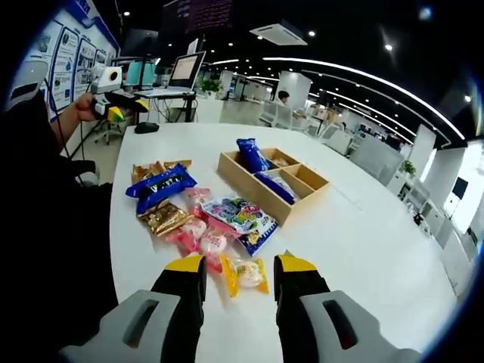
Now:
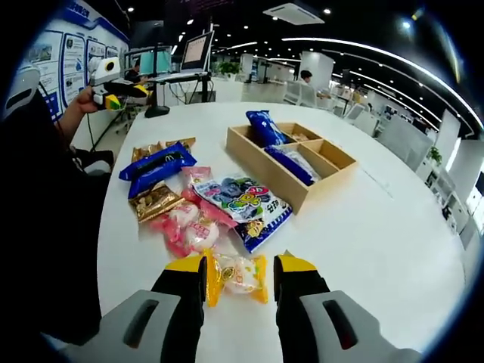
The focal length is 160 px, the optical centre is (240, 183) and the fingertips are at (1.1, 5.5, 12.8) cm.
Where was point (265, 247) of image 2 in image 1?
[261, 253]
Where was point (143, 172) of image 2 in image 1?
[151, 191]
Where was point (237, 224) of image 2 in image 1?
[241, 235]
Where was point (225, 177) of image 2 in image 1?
[223, 197]
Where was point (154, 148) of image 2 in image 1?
[154, 167]
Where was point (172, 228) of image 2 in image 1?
[189, 239]
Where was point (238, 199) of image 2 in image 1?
[237, 215]
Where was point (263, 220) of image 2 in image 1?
[259, 231]
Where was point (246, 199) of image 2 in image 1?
[244, 215]
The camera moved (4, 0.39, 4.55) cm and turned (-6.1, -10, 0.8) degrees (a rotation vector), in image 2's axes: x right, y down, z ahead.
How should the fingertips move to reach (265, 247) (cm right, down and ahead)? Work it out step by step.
Match in image 1: (261, 253)
Lens distortion: small
With the camera's turn undone = (261, 253) rotated by (6.1, 10, -0.8) degrees = (290, 235)
Shift in x = 290 - 265 = 25 px
Pixels from centre = 290 - 240 = 50 px
Depth = (focal length * move right - pixels from centre * move ahead) / shift = (160 * 4 - 50 * 4.55) / 25 = (640 - 227.5) / 25 = 412.5 / 25 = 16.5 cm
Right of the camera ≈ 2.8 cm
Down from the camera ≈ 7.1 cm
Offset = (right, down, depth) - fingertips = (2.8, 7.1, 16.5) - (1.1, 5.5, 12.8) = (1.7, 1.6, 3.7) cm
If I closed now, would that point be between the fingertips? no
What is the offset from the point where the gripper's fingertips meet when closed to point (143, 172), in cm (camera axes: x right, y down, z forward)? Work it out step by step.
Match in image 1: (151, 191)
Lens distortion: too large to triangulate
Estimated depth ≈ 19.0 cm
Right of the camera ≈ -13.4 cm
Down from the camera ≈ -1.5 cm
Offset = (right, down, depth) - fingertips = (-13.4, -1.5, 19.0) - (1.1, 5.5, 12.8) = (-14.5, -7.0, 6.2) cm
If I closed now, would that point be between the fingertips? no
